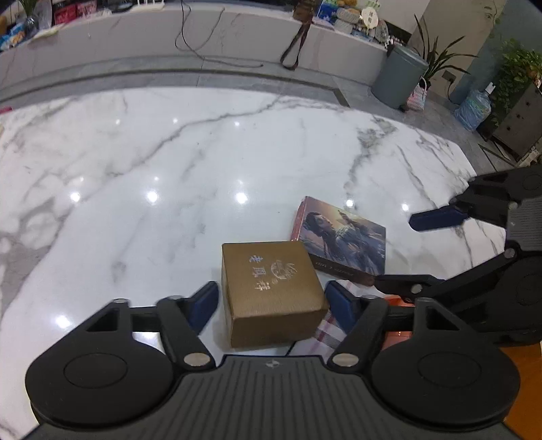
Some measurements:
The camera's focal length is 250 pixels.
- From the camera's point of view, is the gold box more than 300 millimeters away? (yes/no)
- no
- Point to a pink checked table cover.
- I don't see a pink checked table cover.
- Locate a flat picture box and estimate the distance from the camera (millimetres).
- (342, 237), 210 millimeters
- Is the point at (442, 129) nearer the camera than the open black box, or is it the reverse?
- There isn't an open black box in this view.
